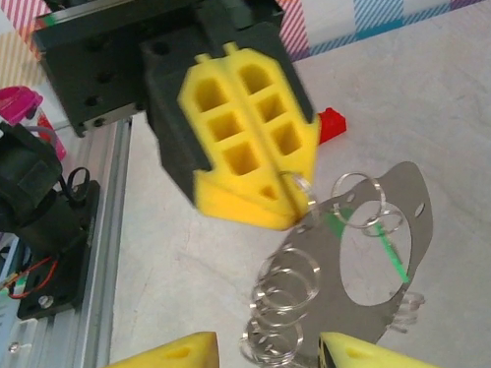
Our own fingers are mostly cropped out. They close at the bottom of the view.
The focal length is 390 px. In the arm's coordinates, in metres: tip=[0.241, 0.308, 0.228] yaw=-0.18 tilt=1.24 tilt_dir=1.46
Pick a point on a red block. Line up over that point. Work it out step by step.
Red block: pixel (333, 122)
Going straight down, the gripper lands: below the image
Error right in the image ≈ 0.047 m
Error up in the image ≈ 0.363 m
Image right, in the arm's axes = (cos(yaw), sin(yaw)) = (cos(-0.18), sin(-0.18)) = (0.984, -0.179)
Image up, in the arm's axes = (-sin(yaw), cos(yaw)) = (0.179, 0.984)
Move = error right × image right + error up × image up = 0.047 × (0.984, -0.179) + 0.363 × (0.179, 0.984) = (0.111, 0.349) m
New position = tip + move = (0.241, 0.308) + (0.111, 0.349) = (0.352, 0.657) m
Length of the move = √(0.111² + 0.349²) = 0.366 m
Already lined up (within 0.02 m)? 0.366 ≥ 0.02, so no
